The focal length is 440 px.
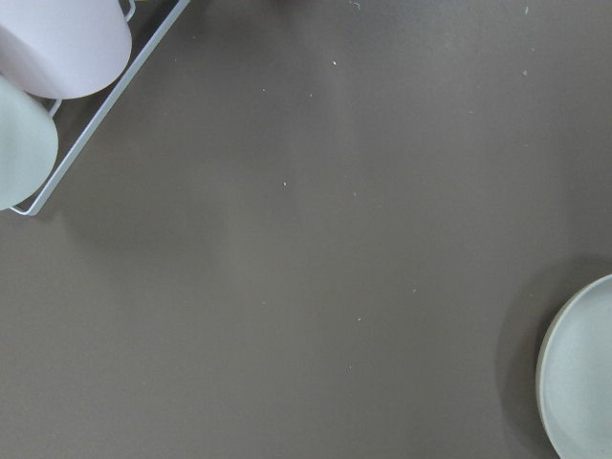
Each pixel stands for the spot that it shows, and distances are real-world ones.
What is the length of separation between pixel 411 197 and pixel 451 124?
7.6cm

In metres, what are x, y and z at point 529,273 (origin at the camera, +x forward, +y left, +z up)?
(0.410, -0.205, -0.039)

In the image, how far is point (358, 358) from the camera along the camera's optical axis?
0.374 meters

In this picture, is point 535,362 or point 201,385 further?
point 535,362

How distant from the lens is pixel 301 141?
0.369 metres

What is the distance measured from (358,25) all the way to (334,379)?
0.301 m

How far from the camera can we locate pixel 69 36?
0.232 metres

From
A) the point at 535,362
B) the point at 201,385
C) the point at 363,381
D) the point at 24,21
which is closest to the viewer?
the point at 24,21

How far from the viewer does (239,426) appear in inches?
13.91

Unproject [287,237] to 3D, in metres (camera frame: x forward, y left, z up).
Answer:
(0.365, 0.016, -0.005)

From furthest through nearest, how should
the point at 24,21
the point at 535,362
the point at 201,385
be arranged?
the point at 535,362
the point at 201,385
the point at 24,21

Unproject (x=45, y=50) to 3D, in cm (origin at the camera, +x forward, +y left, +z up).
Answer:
(23.0, 13.6, 9.5)

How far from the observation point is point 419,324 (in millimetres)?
386

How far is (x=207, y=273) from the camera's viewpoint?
0.351 meters

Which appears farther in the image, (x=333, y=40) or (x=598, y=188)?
(x=598, y=188)

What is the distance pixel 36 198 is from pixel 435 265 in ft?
1.056

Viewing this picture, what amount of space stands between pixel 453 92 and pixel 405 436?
1.000 ft

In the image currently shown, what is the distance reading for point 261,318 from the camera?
35.9 cm

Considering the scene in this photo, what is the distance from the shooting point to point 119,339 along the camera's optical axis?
0.337m

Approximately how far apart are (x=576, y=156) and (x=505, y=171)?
0.257 ft

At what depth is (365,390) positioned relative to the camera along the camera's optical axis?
375 mm

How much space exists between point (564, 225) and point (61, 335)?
0.442 metres
